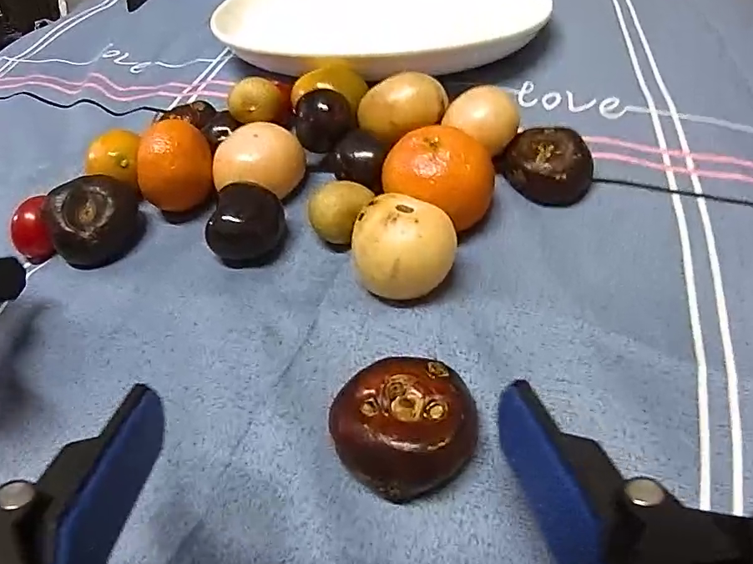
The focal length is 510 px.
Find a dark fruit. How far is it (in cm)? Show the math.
Location: (406, 418)
Edge pixels: (340, 460), (468, 392)
Apparent size = √((468 − 340)² + (460 − 392)²) = 145 px
Physical size ≈ 4.0 cm
Depth = focal length × physical size ÷ apparent size = 510 × 4.0 ÷ 145 = 14.1 cm
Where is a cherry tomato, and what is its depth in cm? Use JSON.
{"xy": [30, 238], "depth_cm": 22.9}
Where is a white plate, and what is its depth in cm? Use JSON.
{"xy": [387, 15], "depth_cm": 39.1}
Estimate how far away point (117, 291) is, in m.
0.212
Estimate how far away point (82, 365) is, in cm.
18.3
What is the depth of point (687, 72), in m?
0.271
